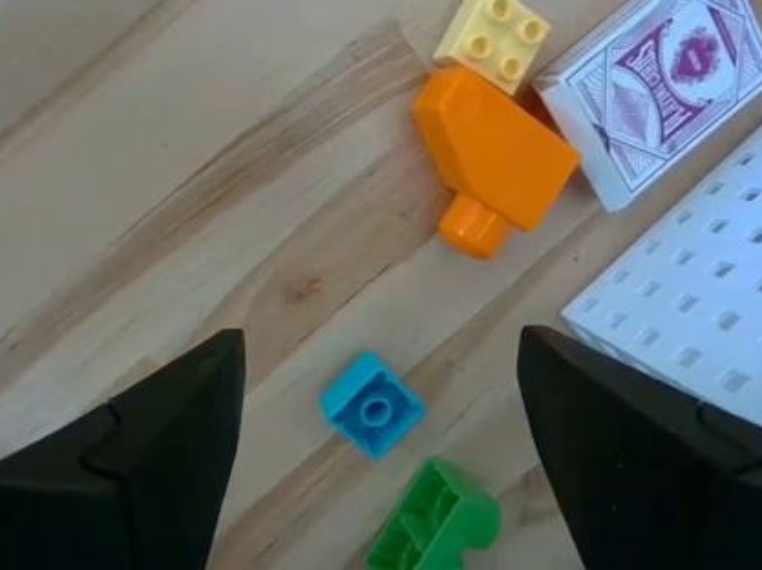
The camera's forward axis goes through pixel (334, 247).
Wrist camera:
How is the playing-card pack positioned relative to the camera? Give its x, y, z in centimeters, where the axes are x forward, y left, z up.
[24.5, -13.6, 7.4]
